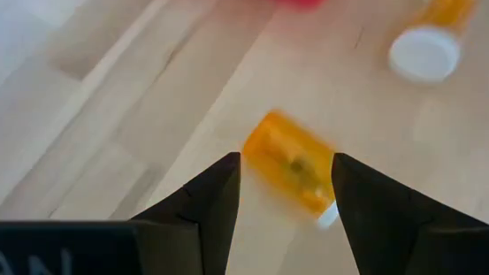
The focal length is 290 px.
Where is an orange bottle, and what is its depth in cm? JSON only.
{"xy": [288, 155], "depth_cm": 18.1}
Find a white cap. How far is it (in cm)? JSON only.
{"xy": [426, 48], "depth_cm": 21.0}
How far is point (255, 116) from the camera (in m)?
0.213
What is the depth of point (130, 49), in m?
0.225
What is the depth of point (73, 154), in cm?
19.5
